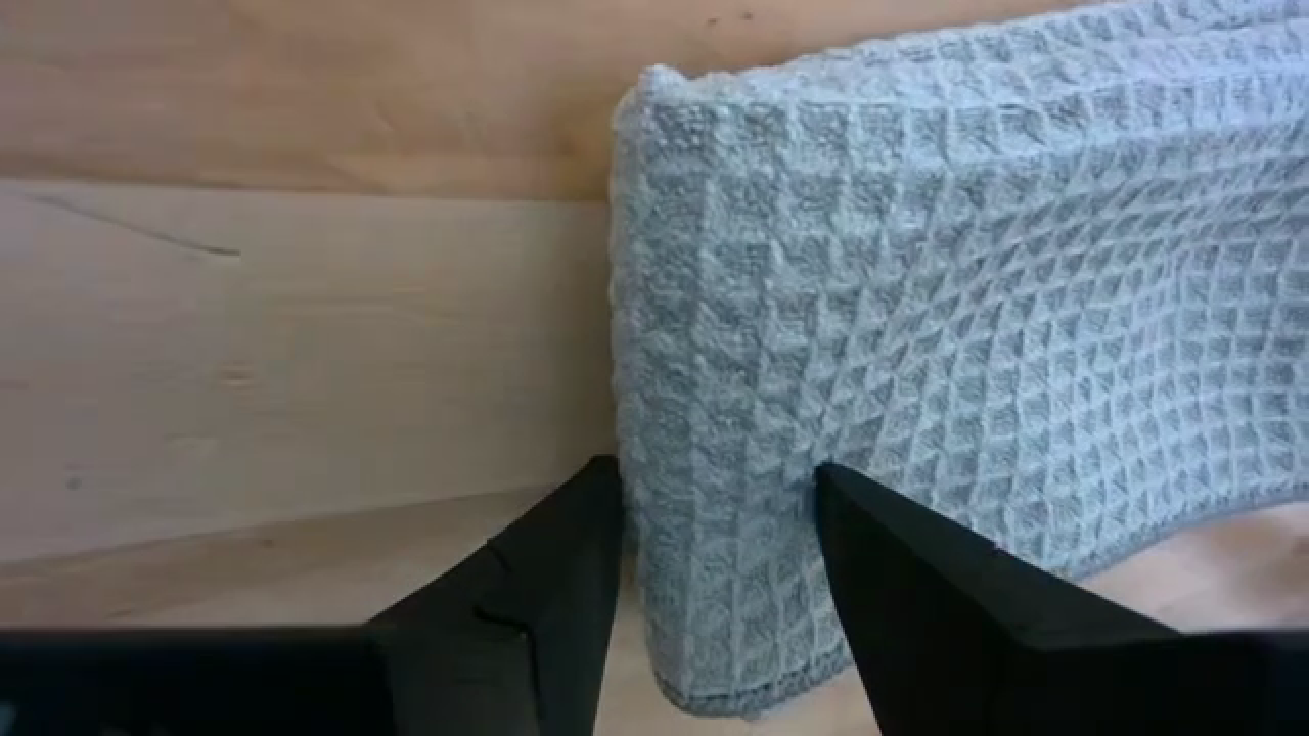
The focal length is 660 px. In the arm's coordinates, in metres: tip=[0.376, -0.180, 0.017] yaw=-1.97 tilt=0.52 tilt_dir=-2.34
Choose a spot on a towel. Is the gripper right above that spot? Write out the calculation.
Towel: pixel (962, 242)
Going straight down, the gripper lands at: (721, 489)
Offset right in the image ≈ 0.030 m
Offset up in the image ≈ 0.041 m
Image right, in the arm's axes = (cos(yaw), sin(yaw)) = (cos(-1.97), sin(-1.97)) = (-0.389, -0.921)
Image up, in the arm's axes = (-sin(yaw), cos(yaw)) = (0.921, -0.389)
Move = offset right × image right + offset up × image up = 0.030 × (-0.389, -0.921) + 0.041 × (0.921, -0.389) = (0.026, -0.044) m
Target = tip + move = (0.376, -0.180) + (0.026, -0.044) = (0.402, -0.224) m
Distance to move = √(0.026² + (-0.044)²) = 0.051 m
Lined up (within 0.02 m)? 0.051 ≥ 0.02, so no
